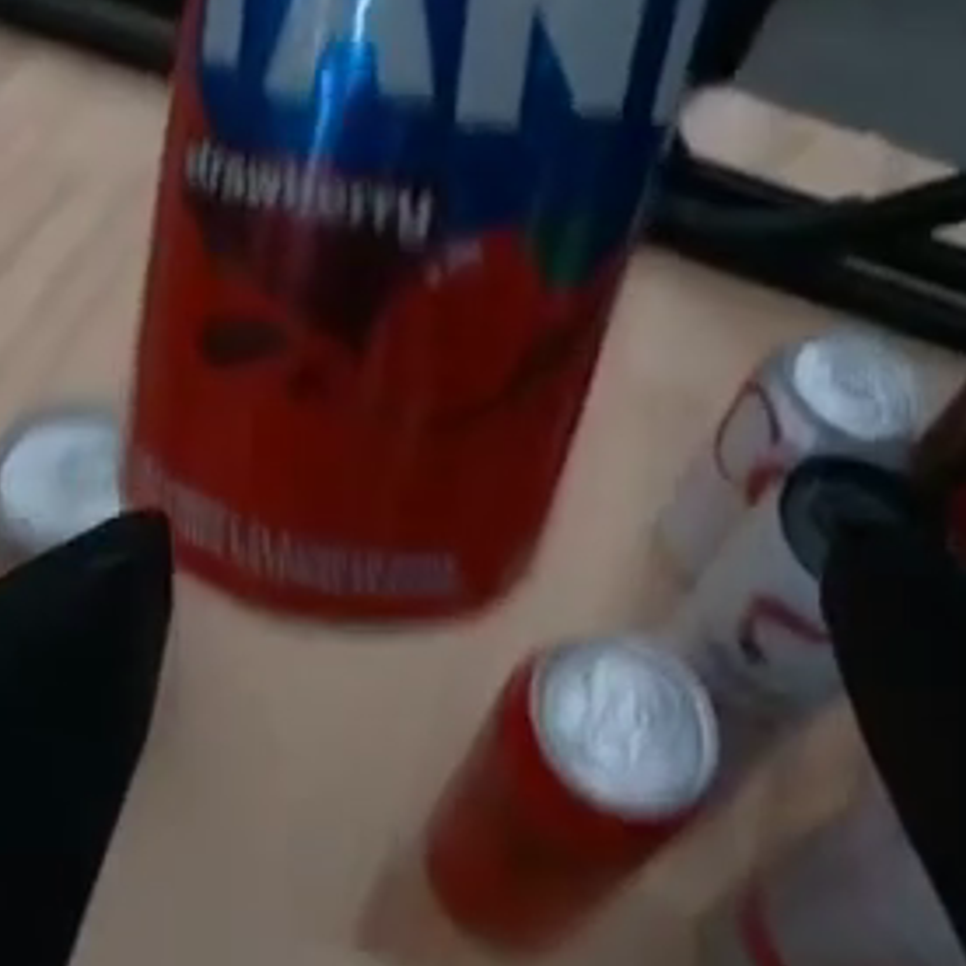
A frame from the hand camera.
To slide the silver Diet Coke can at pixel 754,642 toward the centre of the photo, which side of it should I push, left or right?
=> right
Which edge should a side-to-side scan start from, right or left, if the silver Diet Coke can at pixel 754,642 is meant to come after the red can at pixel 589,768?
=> left
